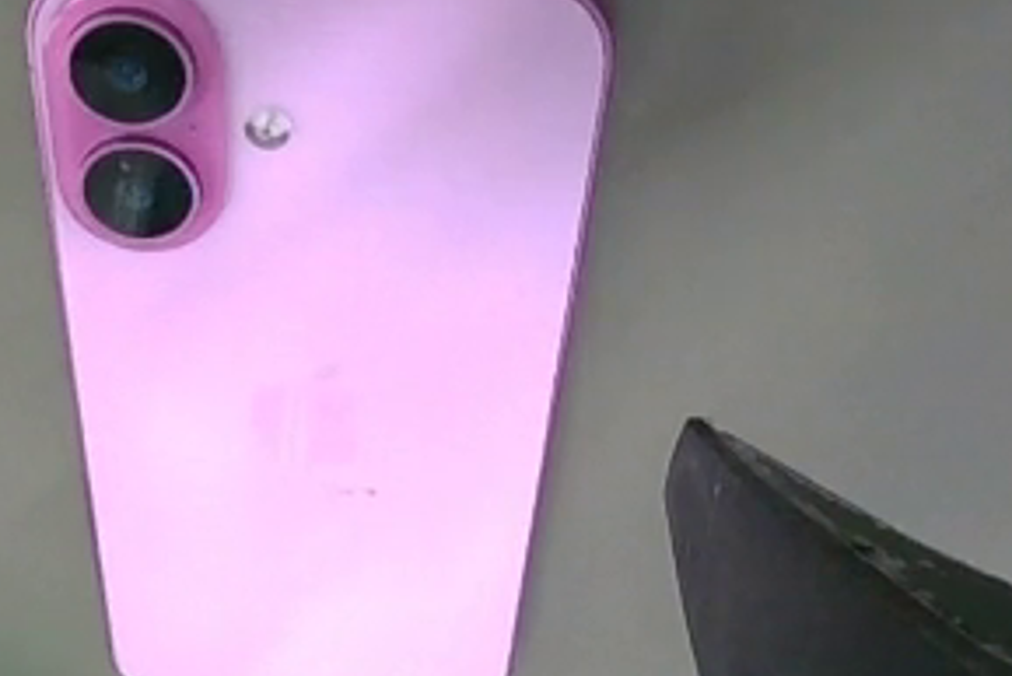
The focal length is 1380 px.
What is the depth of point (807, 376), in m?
0.202
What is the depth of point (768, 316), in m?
0.195
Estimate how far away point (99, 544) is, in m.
0.225
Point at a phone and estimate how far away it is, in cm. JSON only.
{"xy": [320, 152], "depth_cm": 17.3}
